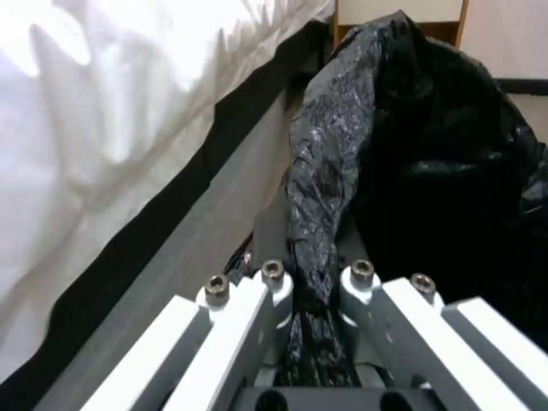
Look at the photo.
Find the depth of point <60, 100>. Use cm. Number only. 22.8
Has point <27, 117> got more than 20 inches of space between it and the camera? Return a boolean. False
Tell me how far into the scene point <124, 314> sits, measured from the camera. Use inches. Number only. 15.0
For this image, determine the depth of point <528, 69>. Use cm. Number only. 105.4
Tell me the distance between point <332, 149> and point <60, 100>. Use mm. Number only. 236
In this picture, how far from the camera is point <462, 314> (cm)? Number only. 7.5
